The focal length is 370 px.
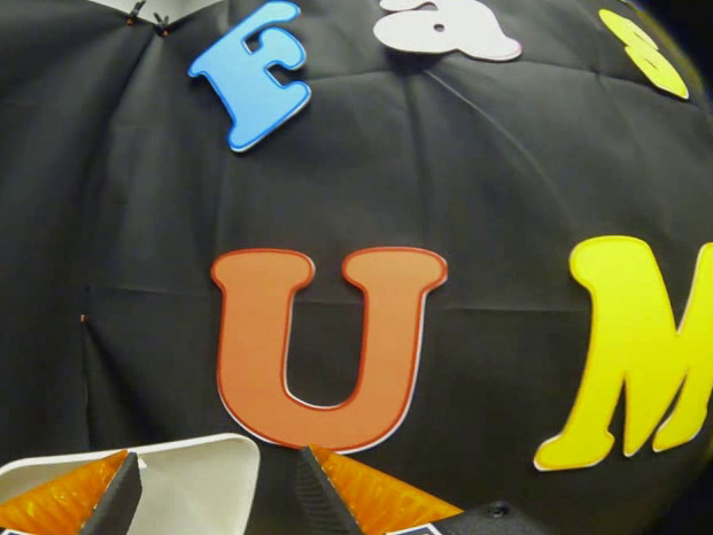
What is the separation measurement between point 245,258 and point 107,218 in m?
0.287

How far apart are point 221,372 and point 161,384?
0.109m

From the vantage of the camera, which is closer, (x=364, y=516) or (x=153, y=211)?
(x=364, y=516)

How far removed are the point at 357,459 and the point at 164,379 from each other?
12.10 inches

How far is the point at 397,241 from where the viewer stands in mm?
439

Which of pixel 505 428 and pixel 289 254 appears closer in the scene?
pixel 505 428

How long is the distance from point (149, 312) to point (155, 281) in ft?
0.183

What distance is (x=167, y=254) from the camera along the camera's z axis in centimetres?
50.2

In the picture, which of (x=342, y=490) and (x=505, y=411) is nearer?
(x=342, y=490)

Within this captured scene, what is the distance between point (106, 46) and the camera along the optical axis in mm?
542

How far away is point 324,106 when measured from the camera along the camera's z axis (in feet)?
1.652

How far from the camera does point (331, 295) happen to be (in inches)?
17.50

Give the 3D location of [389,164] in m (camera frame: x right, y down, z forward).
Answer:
(0.050, -0.148, 0.461)

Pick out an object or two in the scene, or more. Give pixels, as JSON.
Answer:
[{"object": "lid", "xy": [188, 501]}]

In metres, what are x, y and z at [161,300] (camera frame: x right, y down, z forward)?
(-0.286, 0.054, 0.484)

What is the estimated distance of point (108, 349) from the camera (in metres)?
0.477

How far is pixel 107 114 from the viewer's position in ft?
1.813

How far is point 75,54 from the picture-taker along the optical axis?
0.482m
